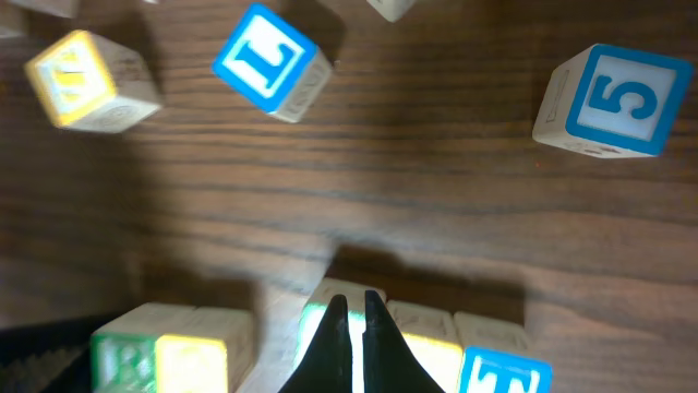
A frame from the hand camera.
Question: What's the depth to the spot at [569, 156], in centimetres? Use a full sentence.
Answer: Along the camera's viewing axis, the spot at [569, 156] is 14.3 cm out.

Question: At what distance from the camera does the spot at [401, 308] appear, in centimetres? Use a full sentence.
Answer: The depth of the spot at [401, 308] is 15.3 cm.

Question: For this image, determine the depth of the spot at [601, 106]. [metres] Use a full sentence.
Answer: From the lens, the spot at [601, 106] is about 0.112 m away.

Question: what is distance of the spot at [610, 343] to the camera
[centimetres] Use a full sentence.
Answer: The spot at [610, 343] has a depth from the camera of 14.6 cm.

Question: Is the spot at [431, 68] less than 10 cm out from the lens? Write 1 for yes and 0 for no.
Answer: 0

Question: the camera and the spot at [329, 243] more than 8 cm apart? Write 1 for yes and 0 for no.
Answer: 1

